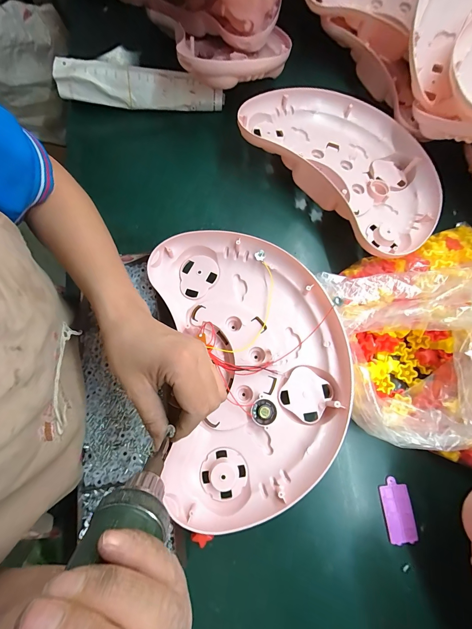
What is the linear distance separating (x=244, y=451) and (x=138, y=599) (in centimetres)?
22.7

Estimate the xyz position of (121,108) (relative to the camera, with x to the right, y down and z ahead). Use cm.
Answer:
(-21.1, -38.1, 51.0)

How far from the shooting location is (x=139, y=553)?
12.2cm

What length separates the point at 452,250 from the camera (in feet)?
1.30

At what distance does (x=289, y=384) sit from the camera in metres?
0.34

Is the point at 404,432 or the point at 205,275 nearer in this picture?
the point at 404,432

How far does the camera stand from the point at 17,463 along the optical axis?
0.629 ft

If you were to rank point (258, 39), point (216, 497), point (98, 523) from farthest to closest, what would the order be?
point (258, 39) > point (216, 497) > point (98, 523)

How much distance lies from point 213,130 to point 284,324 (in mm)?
414

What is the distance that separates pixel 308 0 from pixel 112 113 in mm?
393

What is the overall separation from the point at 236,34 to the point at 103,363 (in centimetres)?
58.9

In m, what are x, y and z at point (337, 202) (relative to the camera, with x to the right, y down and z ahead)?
(0.149, -0.164, 0.404)

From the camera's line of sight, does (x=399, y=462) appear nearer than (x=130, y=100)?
Yes

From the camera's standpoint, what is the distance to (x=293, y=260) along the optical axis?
35.9 centimetres

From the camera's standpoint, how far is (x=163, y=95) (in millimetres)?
504

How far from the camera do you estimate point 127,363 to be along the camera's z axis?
0.753 ft

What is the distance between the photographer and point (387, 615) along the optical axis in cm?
32.2

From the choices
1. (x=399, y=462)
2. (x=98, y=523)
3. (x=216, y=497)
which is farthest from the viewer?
(x=399, y=462)

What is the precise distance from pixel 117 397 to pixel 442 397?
39.9 centimetres

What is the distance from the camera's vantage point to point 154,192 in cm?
48.1

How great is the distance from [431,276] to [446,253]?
0.310ft

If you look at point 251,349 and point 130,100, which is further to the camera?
point 130,100

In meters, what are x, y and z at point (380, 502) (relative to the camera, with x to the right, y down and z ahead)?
(0.178, 0.233, 0.341)
